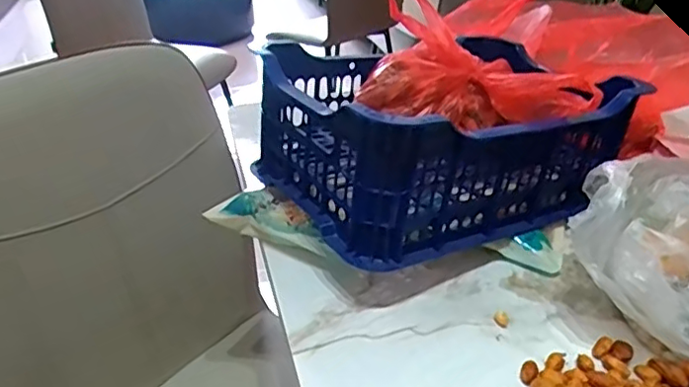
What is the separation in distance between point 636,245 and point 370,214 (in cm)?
20.6

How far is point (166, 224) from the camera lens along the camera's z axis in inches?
31.27

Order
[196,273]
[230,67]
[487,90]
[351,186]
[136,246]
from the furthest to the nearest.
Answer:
1. [230,67]
2. [196,273]
3. [136,246]
4. [487,90]
5. [351,186]

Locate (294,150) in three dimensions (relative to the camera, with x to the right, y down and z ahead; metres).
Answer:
(-0.050, -0.043, 0.595)

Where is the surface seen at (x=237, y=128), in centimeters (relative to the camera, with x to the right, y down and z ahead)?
(-16.3, -9.9, 90.5)

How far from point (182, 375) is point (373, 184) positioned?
496mm

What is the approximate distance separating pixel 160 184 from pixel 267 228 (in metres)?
0.208

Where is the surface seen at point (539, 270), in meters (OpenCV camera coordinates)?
(0.189, 0.075, 0.578)

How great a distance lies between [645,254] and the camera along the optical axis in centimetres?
44.5

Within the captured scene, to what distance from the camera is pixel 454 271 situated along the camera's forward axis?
58.6 centimetres

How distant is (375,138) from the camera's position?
1.562ft

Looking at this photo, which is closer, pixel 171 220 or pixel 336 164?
pixel 336 164

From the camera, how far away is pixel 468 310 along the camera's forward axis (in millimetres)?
542

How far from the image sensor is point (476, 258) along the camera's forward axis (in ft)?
1.975

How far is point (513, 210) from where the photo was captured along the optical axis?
1.973 ft

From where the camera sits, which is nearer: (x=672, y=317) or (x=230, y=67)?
(x=672, y=317)

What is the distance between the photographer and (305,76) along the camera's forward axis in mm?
657

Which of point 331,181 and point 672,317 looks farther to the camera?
point 331,181

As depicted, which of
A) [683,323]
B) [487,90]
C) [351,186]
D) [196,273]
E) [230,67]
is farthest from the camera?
[230,67]

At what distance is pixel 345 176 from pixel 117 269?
38.5cm

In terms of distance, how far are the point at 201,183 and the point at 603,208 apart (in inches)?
20.80

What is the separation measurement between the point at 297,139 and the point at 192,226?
29.6 cm

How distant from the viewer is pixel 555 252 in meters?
0.596
